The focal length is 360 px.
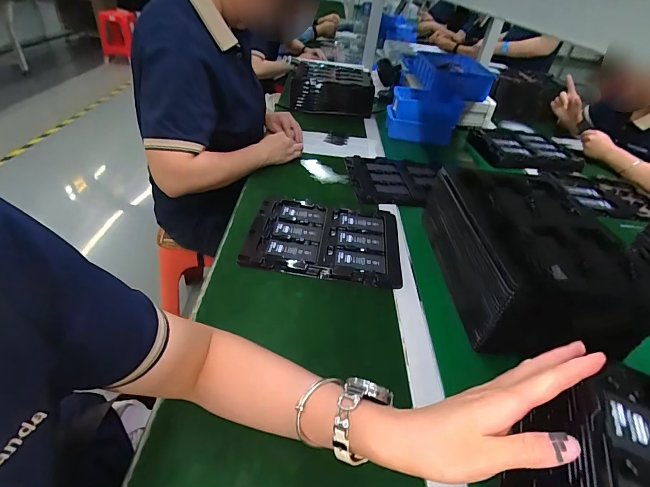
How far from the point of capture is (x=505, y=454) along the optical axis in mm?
232

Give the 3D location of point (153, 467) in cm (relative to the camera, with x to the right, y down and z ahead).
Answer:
(-17.0, 22.2, 35.4)

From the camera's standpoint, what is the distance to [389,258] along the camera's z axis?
2.102 ft

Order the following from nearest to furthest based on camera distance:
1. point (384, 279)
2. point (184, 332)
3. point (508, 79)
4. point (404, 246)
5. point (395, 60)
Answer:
point (184, 332), point (384, 279), point (404, 246), point (508, 79), point (395, 60)

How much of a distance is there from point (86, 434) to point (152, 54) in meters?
0.580

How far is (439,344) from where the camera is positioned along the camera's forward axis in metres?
0.717

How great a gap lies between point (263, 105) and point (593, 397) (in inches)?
39.23

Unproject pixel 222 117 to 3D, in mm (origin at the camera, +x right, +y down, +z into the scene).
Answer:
(-216, -266, 757)

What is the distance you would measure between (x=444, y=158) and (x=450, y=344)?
0.836 meters

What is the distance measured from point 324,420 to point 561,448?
0.173m

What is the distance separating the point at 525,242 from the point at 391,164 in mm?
482

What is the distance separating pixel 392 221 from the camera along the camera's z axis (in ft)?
2.443

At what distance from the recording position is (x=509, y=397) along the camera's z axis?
0.252 m

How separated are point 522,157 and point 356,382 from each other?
101.6cm

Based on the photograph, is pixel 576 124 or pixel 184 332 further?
pixel 576 124

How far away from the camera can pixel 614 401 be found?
0.820ft

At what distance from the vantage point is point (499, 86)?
4.738 ft

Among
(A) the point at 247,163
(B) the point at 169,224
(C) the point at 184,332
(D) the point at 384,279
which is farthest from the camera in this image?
(B) the point at 169,224

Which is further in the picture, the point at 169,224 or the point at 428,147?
the point at 428,147

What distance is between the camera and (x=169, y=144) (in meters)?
0.649

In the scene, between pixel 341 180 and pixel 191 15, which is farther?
pixel 341 180

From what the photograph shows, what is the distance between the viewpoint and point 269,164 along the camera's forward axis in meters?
0.844

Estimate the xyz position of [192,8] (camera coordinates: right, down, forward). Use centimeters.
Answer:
(-24.1, -42.7, 65.2)
